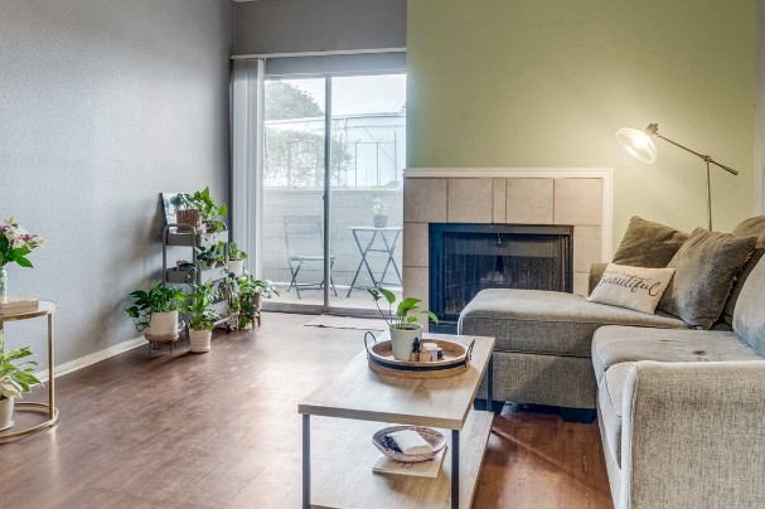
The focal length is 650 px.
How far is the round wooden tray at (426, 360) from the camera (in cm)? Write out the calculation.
Edges: (367, 359), (469, 356)
Physical span ≈ 35.0 cm
Span in the image = √((469 - 367)² + (359 - 356)²) = 102 px
Depth = focal length × physical span / span in the image = 650 × 35.0 / 102 = 223.0 cm
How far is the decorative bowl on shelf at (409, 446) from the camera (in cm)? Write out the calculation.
Edges: (372, 439), (446, 447)
Physical span ≈ 26.0 cm
Span in the image = √((446 - 372)² + (447 - 439)²) = 74 px
Depth = focal length × physical span / span in the image = 650 × 26.0 / 74 = 228.4 cm
